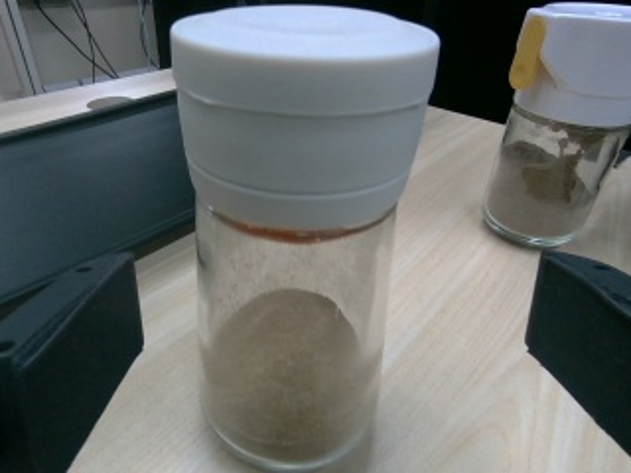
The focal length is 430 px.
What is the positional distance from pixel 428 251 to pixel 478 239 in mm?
37

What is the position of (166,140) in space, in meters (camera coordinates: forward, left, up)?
(0.349, 0.123, 0.079)

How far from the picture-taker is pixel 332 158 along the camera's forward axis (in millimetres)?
81

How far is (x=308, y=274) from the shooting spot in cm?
10.1

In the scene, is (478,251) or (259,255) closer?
(259,255)

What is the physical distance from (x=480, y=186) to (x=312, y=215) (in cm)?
26.9

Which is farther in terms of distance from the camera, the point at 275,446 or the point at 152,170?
the point at 152,170

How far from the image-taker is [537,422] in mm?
159

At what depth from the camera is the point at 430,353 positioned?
183mm

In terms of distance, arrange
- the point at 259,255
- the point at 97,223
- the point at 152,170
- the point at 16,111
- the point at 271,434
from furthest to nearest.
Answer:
the point at 16,111 → the point at 152,170 → the point at 97,223 → the point at 271,434 → the point at 259,255

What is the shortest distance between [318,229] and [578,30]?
179 millimetres

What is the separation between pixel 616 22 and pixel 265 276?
192 millimetres

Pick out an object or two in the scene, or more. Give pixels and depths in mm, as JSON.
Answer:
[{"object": "round-lid jar", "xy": [300, 237], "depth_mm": 94}]

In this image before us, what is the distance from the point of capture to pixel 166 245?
23.7 cm

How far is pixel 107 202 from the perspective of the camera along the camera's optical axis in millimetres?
263

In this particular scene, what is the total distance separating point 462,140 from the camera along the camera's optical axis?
1.324 feet

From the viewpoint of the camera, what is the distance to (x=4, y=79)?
1.342 metres

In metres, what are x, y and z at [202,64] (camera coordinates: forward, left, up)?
(0.077, 0.021, 0.031)
